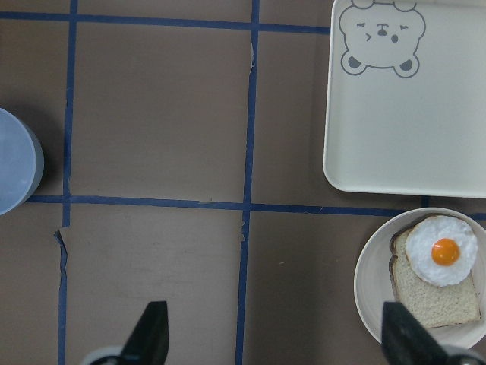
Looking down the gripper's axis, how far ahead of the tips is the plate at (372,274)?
30.3 centimeters.
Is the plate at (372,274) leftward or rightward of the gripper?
Right.
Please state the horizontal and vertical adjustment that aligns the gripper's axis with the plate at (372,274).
Right: 15.6 centimeters; down: 9.8 centimeters.
